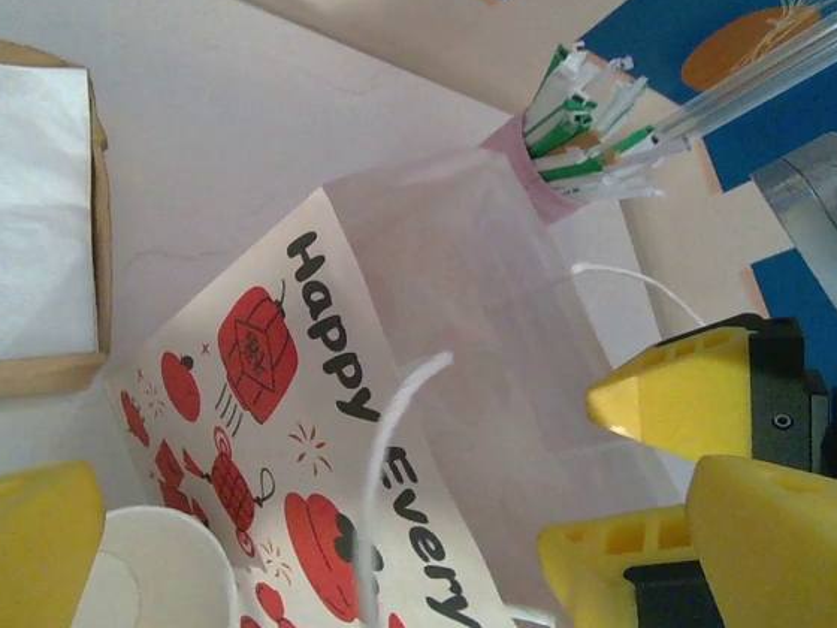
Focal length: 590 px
If the gripper moves 8 inches in the direction it points, is it still short of the printed paper bag seen at <254, 399>, or not? Return a boolean.
False
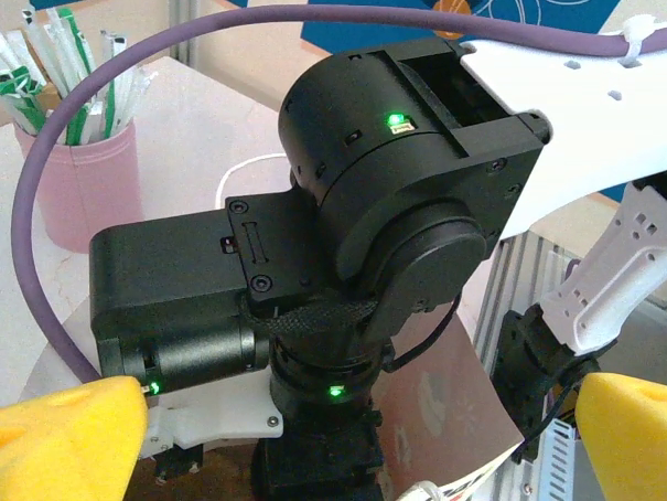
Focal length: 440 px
If the gripper moves 9.3 inches in the direction it points, is it still short of the pink cup seen at <89, 185>, or not? Return a boolean.
True
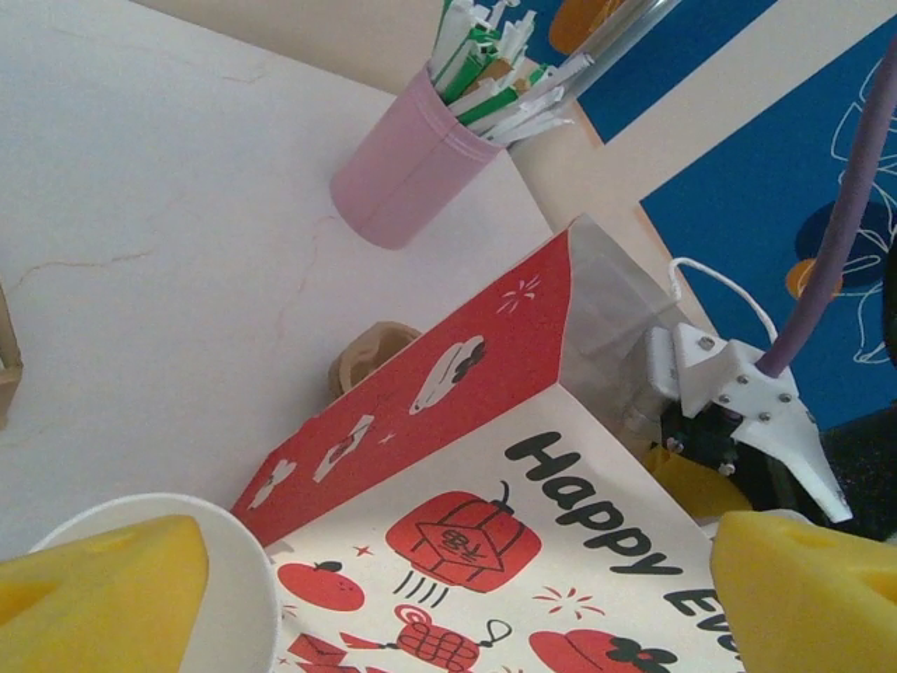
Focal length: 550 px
If the gripper moves 4 inches in the direction it points, is it still short of the bag seen at <453, 522>, or not? Return a boolean.
False
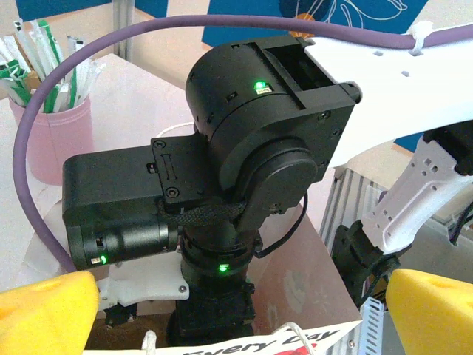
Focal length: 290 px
If the gripper moves 27 inches in the direction it points, is it still short of the pink cup seen at <61, 134>, or not? Return a boolean.
False
